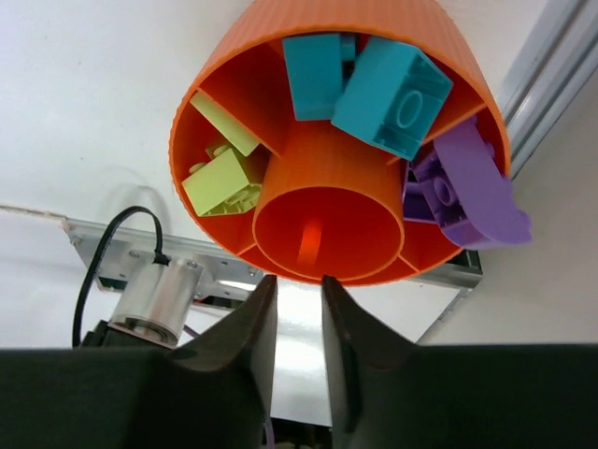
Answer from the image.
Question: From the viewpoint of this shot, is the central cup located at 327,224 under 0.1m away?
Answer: No.

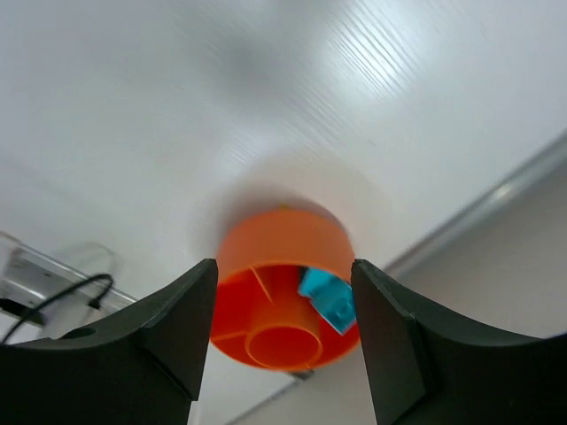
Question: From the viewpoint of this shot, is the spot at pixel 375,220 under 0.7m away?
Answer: Yes.

